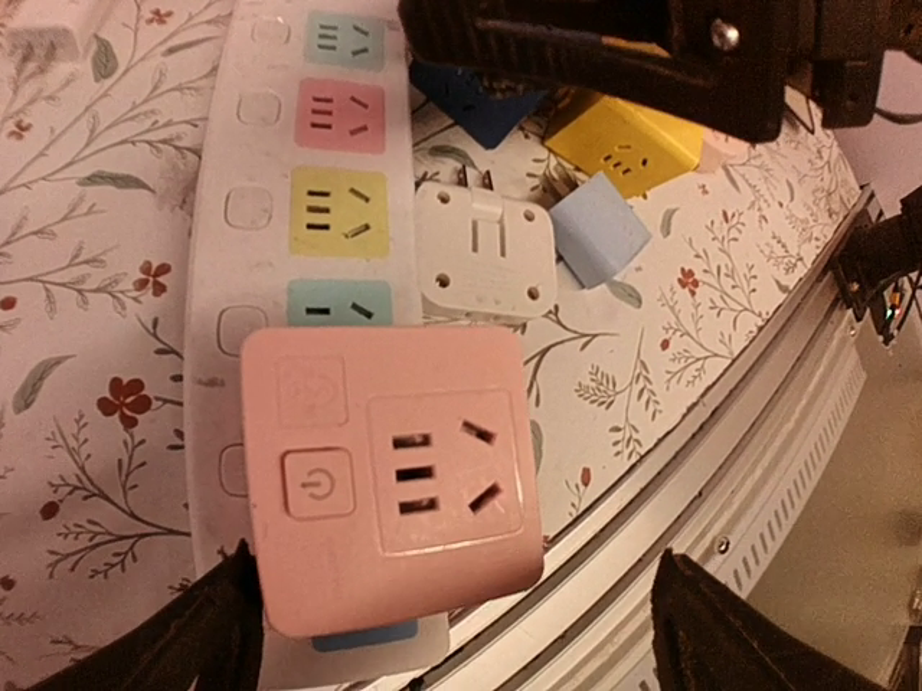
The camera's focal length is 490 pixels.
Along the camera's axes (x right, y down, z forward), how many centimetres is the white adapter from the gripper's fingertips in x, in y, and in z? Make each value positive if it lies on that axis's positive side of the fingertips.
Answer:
(1.0, -8.6, 9.9)
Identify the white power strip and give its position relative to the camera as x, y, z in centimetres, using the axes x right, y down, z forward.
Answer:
(-6.3, -3.9, 14.7)
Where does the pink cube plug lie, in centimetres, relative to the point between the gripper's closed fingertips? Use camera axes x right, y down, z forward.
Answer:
(-1.3, -2.7, -0.6)
